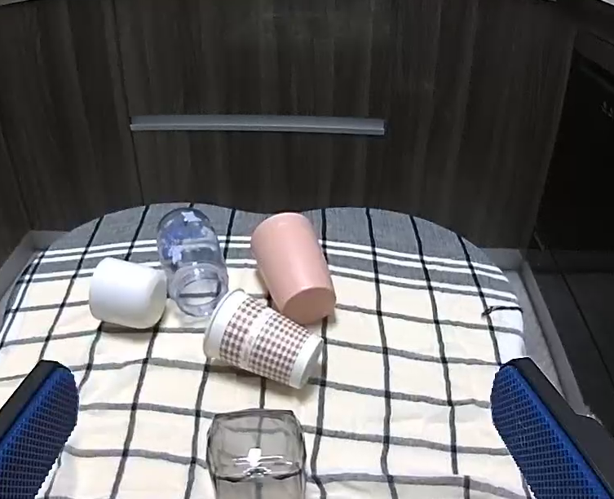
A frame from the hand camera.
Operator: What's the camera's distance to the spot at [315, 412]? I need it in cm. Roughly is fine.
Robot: I'd say 43 cm.
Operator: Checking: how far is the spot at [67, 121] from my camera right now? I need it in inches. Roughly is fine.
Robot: I'd estimate 44 in.
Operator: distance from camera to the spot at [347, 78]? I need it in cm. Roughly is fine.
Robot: Looks like 103 cm.
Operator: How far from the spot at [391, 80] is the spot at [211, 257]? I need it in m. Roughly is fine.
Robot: Looks like 0.69 m.
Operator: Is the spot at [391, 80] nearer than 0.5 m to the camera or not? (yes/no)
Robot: no
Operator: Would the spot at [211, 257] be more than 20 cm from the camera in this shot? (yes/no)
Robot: yes
